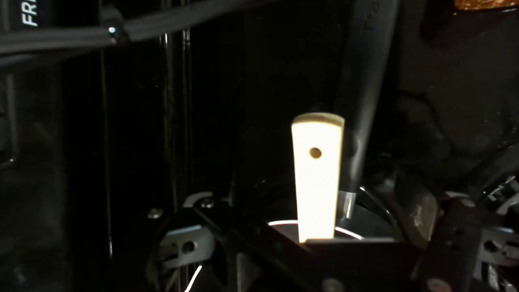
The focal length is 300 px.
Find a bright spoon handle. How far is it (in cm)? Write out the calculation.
Location: (317, 182)
Edges: (294, 177), (339, 177)
Span in the image = 339 − 294 = 45 px
Physical span ≈ 2.5 cm
Depth = focal length × physical span ÷ span in the image = 300 × 2.5 ÷ 45 = 16.7 cm
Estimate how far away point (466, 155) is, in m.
0.266
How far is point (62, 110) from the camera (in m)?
0.203
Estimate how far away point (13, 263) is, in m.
0.190
